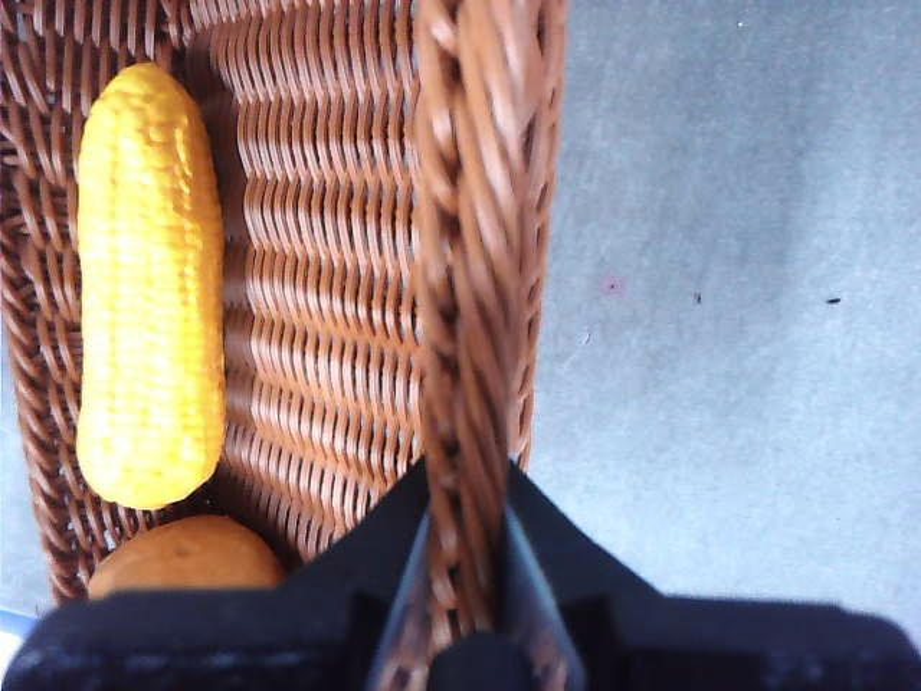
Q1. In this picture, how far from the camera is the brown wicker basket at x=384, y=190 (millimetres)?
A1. 176 millimetres

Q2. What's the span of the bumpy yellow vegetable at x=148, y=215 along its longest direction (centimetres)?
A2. 13.9 centimetres

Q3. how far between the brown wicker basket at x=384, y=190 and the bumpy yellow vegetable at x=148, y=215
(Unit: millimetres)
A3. 77 millimetres

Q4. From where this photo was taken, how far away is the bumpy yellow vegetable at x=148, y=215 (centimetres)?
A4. 19.6 centimetres

